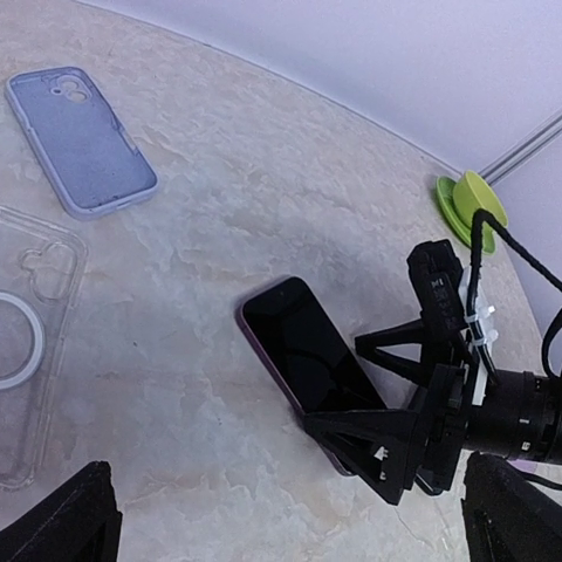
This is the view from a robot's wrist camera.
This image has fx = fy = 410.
Q: find the forward offset of the purple-edged phone near column 287, row 327 from the fingertips along the approach axis
Report lengths in cm. Tell me briefly.
A: Estimated 19 cm.
Q: What vertical offset, in the gripper frame, lies between the lilac case near column 100, row 175 and the gripper's approach axis? Report lengths in cm. Tell me briefly.
A: 4 cm up relative to the gripper axis.
Q: aligned with the purple-edged phone near column 287, row 327 within 3 cm? Return a boolean.
A: false
Q: What's the z-distance of the lilac case near column 100, row 175 from the camera? Report lengths in cm. Tell me briefly.
A: The depth is 27 cm.
Q: Measure the sideways offset of the lilac case near column 100, row 175 from the jaws. Report lengths in cm. Tell me briefly.
A: It's 13 cm left.
